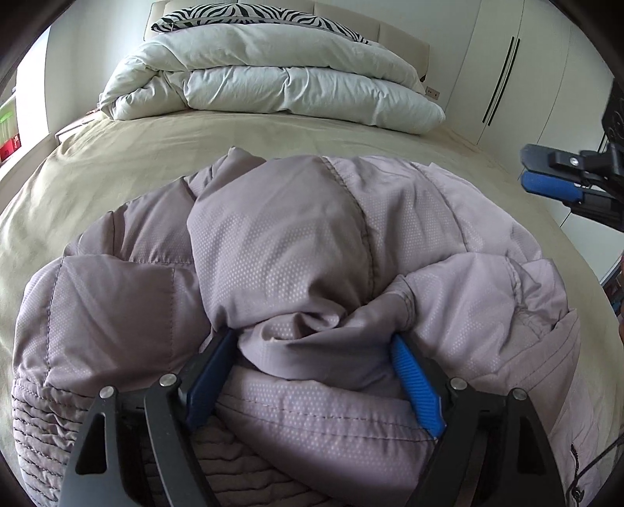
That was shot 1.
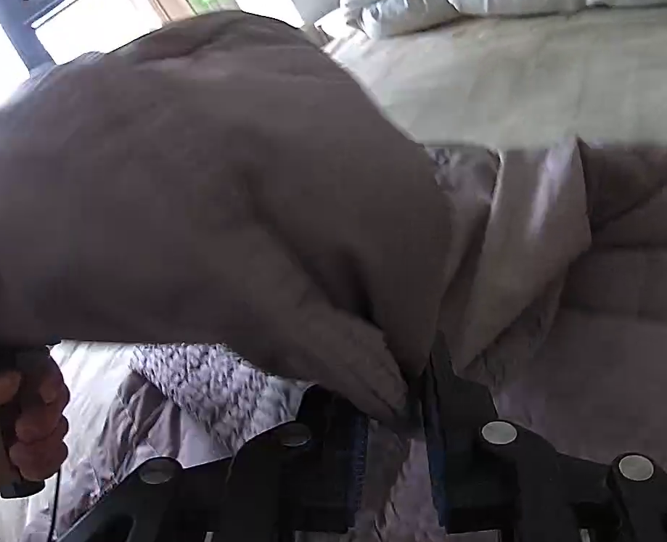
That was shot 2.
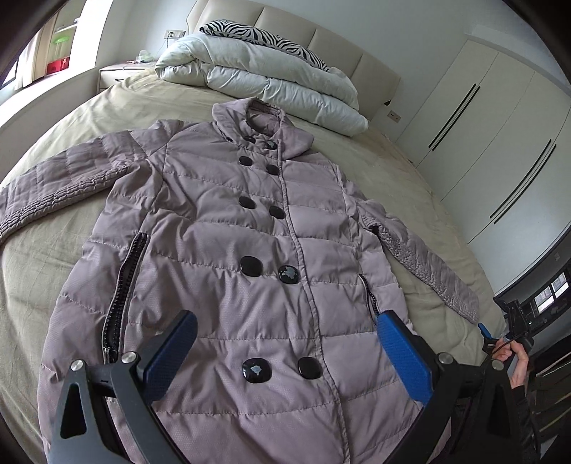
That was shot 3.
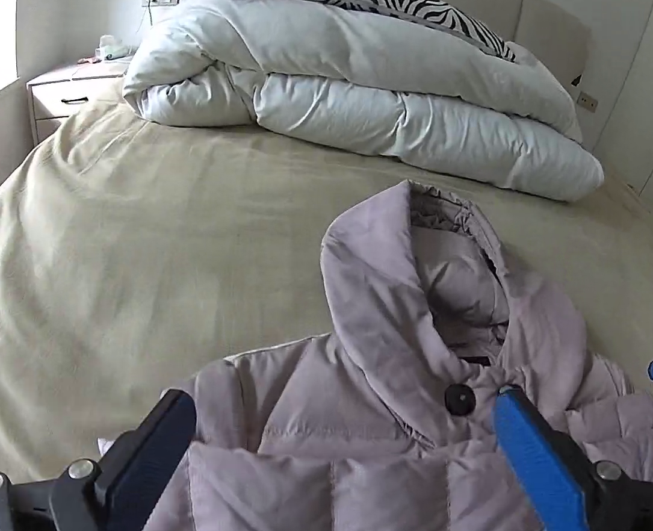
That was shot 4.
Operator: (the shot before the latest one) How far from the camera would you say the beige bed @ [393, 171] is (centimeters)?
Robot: From where the picture was taken, the beige bed @ [393, 171] is about 84.5 cm away.
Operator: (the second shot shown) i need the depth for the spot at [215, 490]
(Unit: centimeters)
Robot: Seen from the camera, the spot at [215, 490] lies at a depth of 7.2 cm.
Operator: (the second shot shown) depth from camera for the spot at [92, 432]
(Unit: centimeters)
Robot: Measured from the camera, the spot at [92, 432] is 37.3 cm away.
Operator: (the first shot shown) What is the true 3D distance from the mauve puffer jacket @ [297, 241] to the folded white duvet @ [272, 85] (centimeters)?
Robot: The Euclidean distance from the mauve puffer jacket @ [297, 241] to the folded white duvet @ [272, 85] measures 52.1 cm.
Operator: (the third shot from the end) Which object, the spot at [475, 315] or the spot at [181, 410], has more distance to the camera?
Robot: Of the spot at [475, 315] and the spot at [181, 410], the one sitting further away is the spot at [181, 410].
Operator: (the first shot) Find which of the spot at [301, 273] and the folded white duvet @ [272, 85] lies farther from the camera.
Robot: Of the spot at [301, 273] and the folded white duvet @ [272, 85], the camera is farther from the folded white duvet @ [272, 85].
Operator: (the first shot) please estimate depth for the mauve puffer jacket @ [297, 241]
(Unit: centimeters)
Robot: The z-distance from the camera to the mauve puffer jacket @ [297, 241] is 9.9 cm.
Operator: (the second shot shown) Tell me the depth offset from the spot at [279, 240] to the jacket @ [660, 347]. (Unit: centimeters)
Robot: The range offset of the jacket @ [660, 347] beyond the spot at [279, 240] is 6.9 cm.
